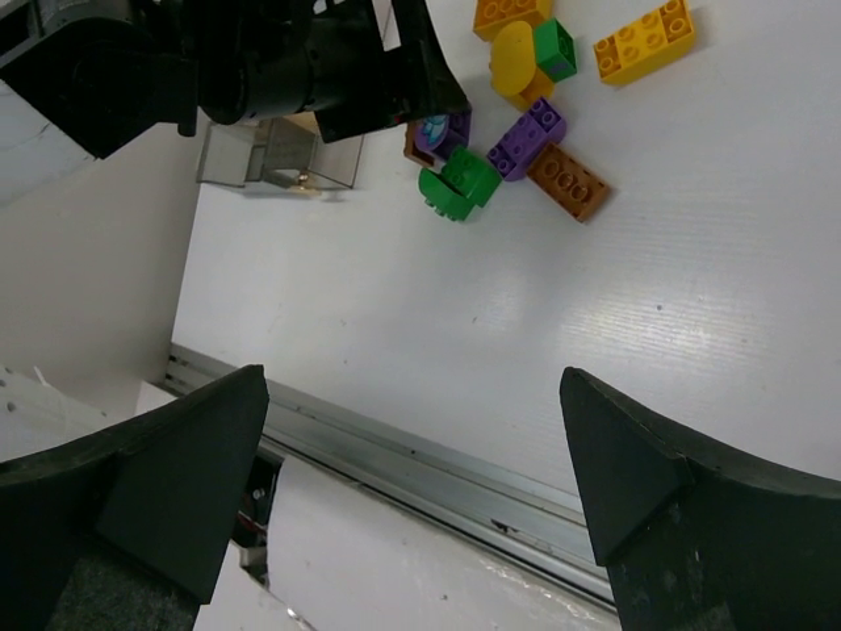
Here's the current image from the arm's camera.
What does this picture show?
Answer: It shows colourful toy bricks on a white table, with a black robot gripper reaching toward them and two dark gripper fingers in the foreground.
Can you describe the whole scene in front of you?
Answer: I'm looking down at a white tabletop with a cluster of yellow, green, purple and brown toy bricks near the top. Another black robot gripper reaches in from the upper left, close to the bricks, and a clear box sits beneath it. A metal frame runs along the edge of the table, and my own dark gripper fingers show at the bottom corners.
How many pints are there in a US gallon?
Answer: Eight pints.
How about the green brick at 454,184, does it exceed 2.4 centimeters across? Return a boolean.
Answer: true
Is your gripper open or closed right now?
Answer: My gripper is open, with its two dark fingers spread wide apart.
